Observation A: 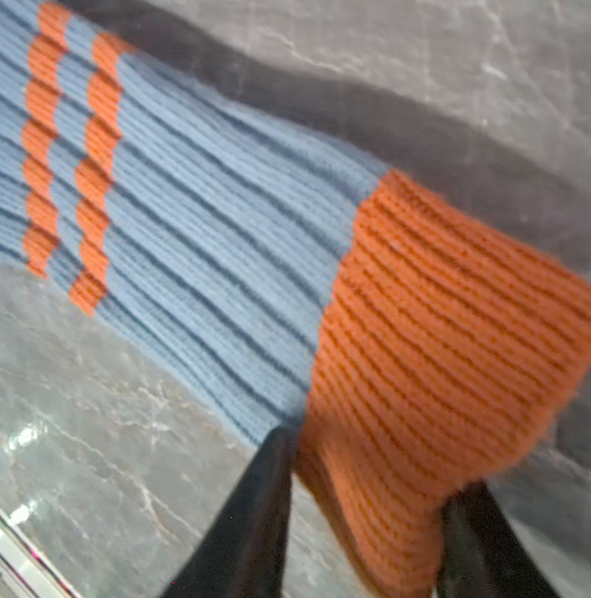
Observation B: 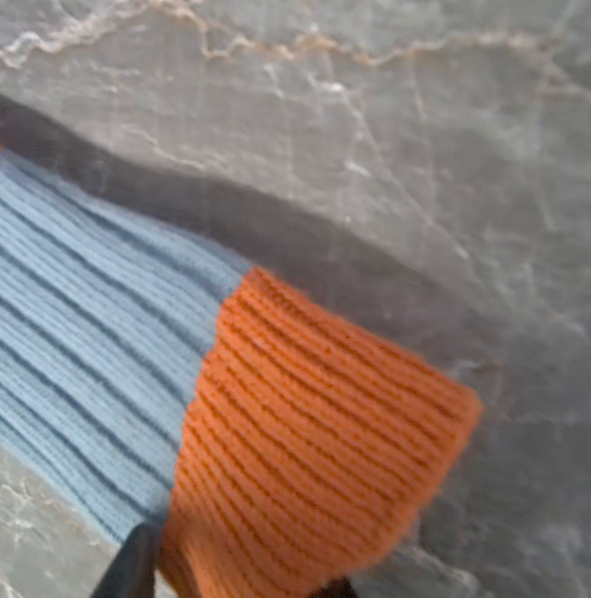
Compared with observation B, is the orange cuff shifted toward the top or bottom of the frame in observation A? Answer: top
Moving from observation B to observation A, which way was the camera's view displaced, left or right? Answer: left
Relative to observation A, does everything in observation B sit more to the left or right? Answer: left
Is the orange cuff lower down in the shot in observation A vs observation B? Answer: no
